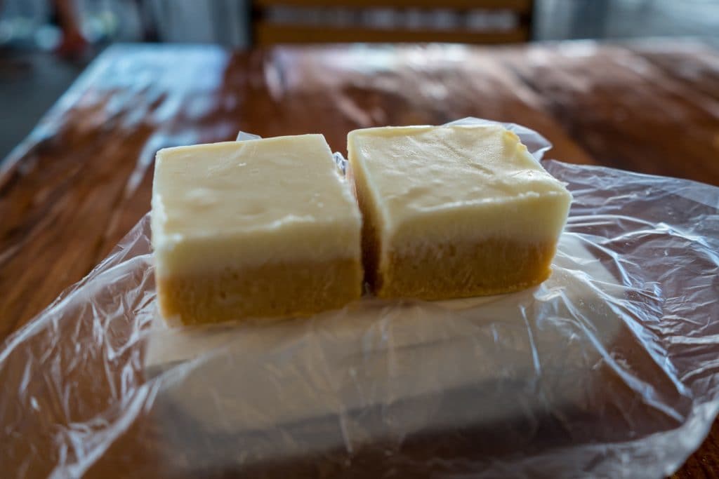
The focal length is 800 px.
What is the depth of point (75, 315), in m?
0.202
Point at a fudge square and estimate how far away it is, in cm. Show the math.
Position in the image: (453, 211)
Edge pixels: (356, 187), (559, 235)
Size in pixels = √((559 - 356)² + (235 - 187)²) = 209 px
Real size ≈ 5.0 cm
Depth = focal length × real size / size in pixels = 800 × 5.0 / 209 = 19.1 cm
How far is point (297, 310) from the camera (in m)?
0.192
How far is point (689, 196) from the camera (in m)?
0.246
